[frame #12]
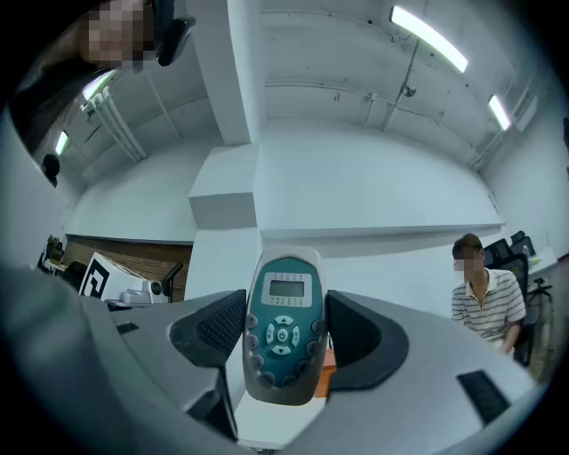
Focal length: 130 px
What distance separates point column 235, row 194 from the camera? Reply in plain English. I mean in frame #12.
Measured from the camera, point column 235, row 194 is 691 millimeters away.

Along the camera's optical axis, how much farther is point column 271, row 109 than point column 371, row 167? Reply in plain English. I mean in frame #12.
The distance from the camera to point column 271, row 109 minus the distance to point column 371, row 167 comes out to 362 millimeters.

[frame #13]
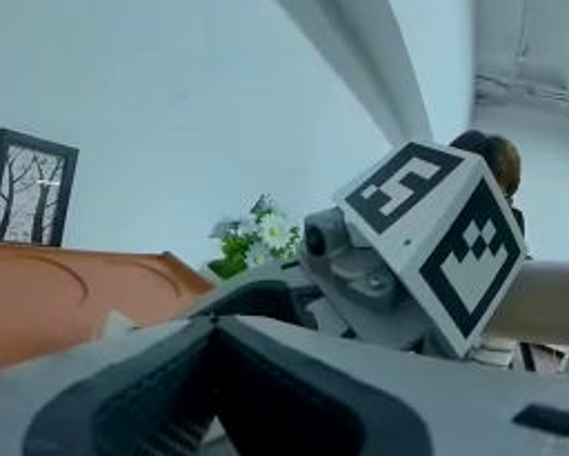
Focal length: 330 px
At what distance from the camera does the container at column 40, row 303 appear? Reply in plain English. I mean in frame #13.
In camera coordinates, the container at column 40, row 303 has a depth of 198 millimeters.

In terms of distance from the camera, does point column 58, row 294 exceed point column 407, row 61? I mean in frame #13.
No

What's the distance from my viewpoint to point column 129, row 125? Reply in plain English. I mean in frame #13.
The camera is separated from point column 129, row 125 by 459 millimeters.

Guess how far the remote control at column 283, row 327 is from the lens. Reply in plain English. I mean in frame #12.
The camera sees the remote control at column 283, row 327 at a depth of 60 millimeters.

